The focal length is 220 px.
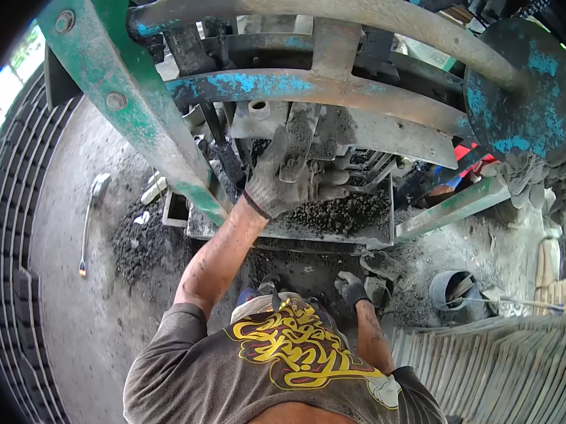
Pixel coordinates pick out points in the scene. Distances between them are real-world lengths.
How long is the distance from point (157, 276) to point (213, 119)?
1.319m

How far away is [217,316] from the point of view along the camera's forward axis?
1285mm

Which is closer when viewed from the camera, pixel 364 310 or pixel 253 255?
pixel 364 310

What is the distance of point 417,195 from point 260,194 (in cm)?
83.7

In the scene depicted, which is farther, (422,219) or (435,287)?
(435,287)

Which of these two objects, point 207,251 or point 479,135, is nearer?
point 479,135

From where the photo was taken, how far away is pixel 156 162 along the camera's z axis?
12.58 inches

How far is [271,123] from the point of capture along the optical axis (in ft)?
1.216

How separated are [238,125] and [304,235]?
0.484 metres

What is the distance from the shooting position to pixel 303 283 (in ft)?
4.430

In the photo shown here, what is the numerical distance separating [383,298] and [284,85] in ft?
4.469

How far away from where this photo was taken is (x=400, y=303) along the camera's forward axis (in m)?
1.208

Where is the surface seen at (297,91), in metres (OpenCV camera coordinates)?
(0.021, -0.206, 0.329)

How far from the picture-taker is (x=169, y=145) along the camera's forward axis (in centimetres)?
27.5

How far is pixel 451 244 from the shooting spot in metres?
1.331

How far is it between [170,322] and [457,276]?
1558mm

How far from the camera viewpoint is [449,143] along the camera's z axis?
37.0 cm

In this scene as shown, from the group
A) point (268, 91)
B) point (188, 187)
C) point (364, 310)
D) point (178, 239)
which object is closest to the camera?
point (268, 91)

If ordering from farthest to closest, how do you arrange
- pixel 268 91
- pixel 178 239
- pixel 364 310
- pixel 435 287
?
pixel 178 239 → pixel 435 287 → pixel 364 310 → pixel 268 91

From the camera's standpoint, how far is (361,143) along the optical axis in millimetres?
360

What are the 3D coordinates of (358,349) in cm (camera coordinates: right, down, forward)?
(19.3, 36.0, 46.4)

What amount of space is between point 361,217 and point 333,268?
69.0cm

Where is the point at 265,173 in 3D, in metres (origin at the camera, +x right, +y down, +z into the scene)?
(-0.028, -0.060, 0.338)
